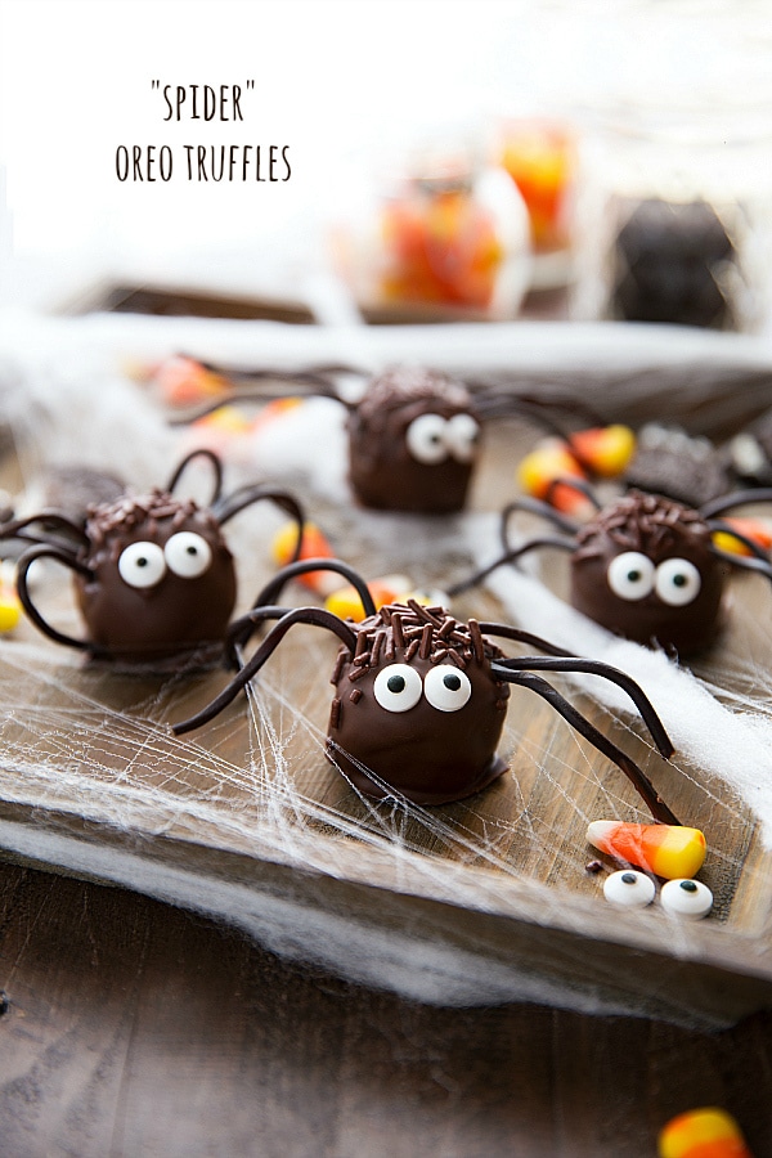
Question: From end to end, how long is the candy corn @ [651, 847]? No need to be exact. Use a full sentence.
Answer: Measured along its longest side, the candy corn @ [651, 847] is about 2 centimetres.

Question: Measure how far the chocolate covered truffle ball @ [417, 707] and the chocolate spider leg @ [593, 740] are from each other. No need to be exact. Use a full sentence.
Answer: The segment joining the chocolate covered truffle ball @ [417, 707] and the chocolate spider leg @ [593, 740] has a length of 3 centimetres.

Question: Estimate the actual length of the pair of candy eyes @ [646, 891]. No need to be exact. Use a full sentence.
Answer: Based on the photo, the length of the pair of candy eyes @ [646, 891] is estimated at 2 centimetres.

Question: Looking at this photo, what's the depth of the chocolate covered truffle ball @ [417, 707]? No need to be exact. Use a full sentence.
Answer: Relative to the camera, the chocolate covered truffle ball @ [417, 707] sits at a depth of 34 centimetres.

